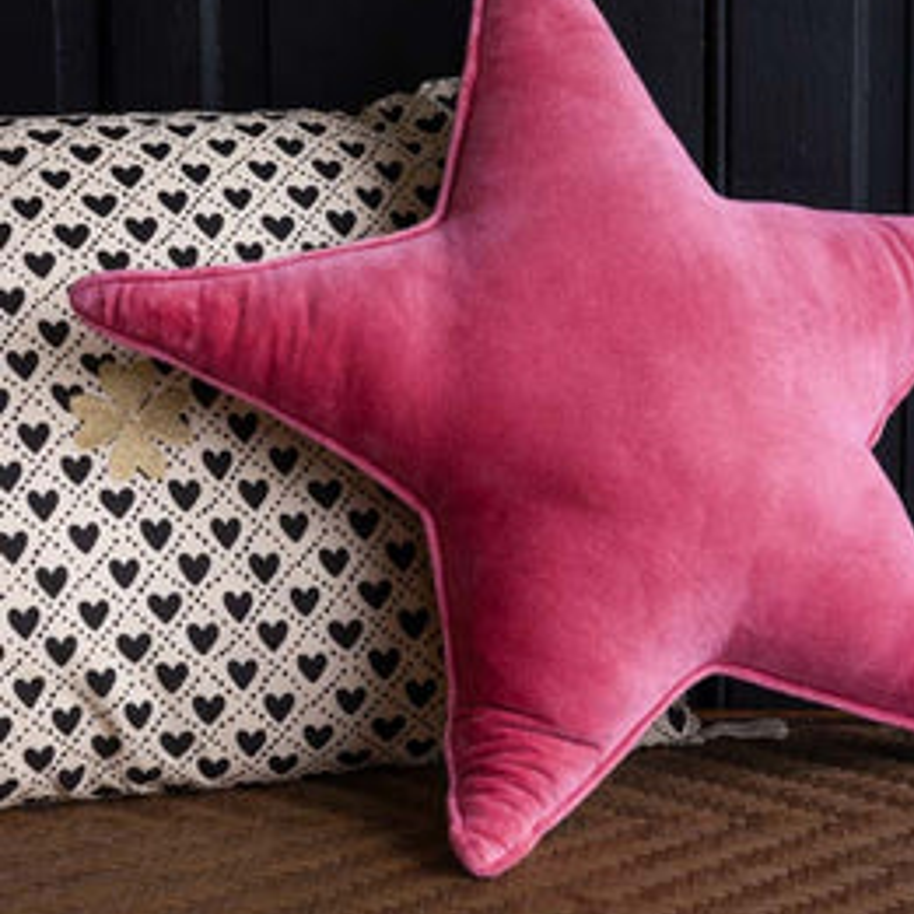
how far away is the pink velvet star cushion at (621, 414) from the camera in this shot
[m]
The range from the camera to the pink velvet star cushion at (621, 414) is 1.46 m.
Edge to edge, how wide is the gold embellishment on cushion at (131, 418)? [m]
The gold embellishment on cushion at (131, 418) is roughly 0.06 m across.
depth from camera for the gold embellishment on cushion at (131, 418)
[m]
The scene depth at the gold embellishment on cushion at (131, 418) is 1.51 m.
